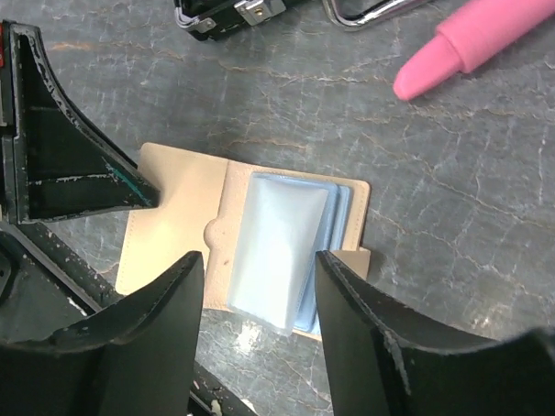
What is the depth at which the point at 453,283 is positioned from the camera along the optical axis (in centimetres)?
22.8

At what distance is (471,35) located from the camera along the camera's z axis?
210mm

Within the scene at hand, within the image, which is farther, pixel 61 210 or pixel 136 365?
pixel 61 210

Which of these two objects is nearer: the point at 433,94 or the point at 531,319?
the point at 531,319

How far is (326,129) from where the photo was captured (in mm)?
265

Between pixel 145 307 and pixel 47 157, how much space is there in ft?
0.536

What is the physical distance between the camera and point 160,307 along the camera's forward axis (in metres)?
0.088

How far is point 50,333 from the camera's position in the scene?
13.45 inches

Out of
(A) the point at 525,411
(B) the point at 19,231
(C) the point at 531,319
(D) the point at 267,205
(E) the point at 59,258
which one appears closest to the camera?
(A) the point at 525,411

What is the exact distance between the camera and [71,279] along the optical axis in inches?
13.67

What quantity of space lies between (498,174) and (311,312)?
0.136m

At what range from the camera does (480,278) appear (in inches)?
8.78

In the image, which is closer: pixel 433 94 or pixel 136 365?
pixel 136 365

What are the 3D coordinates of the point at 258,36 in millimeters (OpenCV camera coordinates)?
(-14, -126, 291)

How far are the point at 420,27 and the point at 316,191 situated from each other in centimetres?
11.9

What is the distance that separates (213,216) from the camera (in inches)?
10.88

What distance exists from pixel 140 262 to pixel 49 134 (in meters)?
0.102

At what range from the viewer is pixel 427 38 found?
0.805 ft

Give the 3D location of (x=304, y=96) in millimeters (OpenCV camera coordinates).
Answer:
(18, -76, 273)

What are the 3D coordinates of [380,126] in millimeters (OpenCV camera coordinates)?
(64, -51, 251)

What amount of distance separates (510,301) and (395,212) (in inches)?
3.04

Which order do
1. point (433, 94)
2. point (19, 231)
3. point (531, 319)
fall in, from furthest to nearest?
point (19, 231), point (433, 94), point (531, 319)

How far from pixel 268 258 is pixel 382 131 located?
111 millimetres
